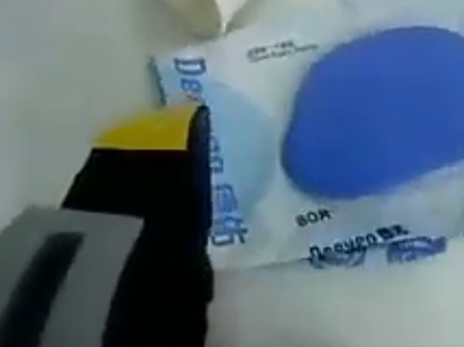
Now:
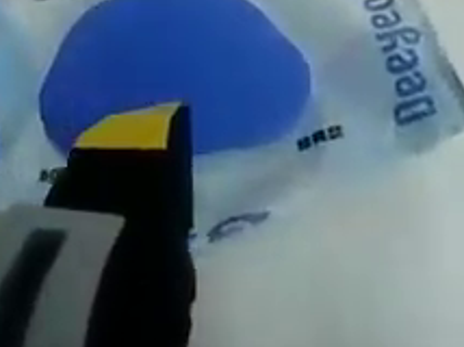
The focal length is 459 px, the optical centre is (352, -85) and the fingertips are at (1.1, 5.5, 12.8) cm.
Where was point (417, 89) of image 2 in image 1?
out of view
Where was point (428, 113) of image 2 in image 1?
out of view
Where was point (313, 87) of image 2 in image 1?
out of view
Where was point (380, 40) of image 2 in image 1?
out of view
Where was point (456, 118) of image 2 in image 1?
out of view
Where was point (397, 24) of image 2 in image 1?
out of view
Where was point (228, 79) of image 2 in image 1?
[452, 103]
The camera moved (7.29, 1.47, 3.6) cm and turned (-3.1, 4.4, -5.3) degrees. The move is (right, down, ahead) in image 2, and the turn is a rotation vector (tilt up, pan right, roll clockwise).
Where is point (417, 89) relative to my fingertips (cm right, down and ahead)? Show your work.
Match in image 1: out of view, so can't triangulate
Estimated depth ≈ 16.7 cm
Right of the camera ≈ 2.5 cm
Down from the camera ≈ 6.7 cm
Offset = (right, down, depth) - fingertips = (2.5, 6.7, 16.7) - (1.1, 5.5, 12.8) = (1.4, 1.2, 3.9) cm
Between the fingers? no
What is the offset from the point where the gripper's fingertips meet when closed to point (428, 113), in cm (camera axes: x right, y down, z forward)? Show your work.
Match in image 1: out of view, so can't triangulate
Estimated depth ≈ 16.1 cm
Right of the camera ≈ 2.9 cm
Down from the camera ≈ 7.5 cm
Offset = (right, down, depth) - fingertips = (2.9, 7.5, 16.1) - (1.1, 5.5, 12.8) = (1.8, 2.0, 3.3) cm
Between the fingers? no
